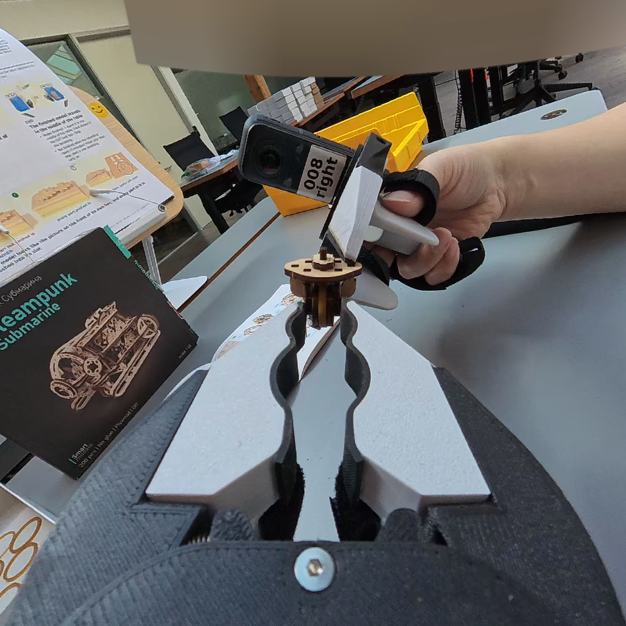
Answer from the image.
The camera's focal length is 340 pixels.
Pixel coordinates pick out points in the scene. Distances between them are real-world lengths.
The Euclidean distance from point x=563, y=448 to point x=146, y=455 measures 20.0cm.
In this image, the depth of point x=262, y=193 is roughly 456.5cm.
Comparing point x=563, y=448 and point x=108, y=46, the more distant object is point x=108, y=46.
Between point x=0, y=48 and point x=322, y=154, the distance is 55.0cm.
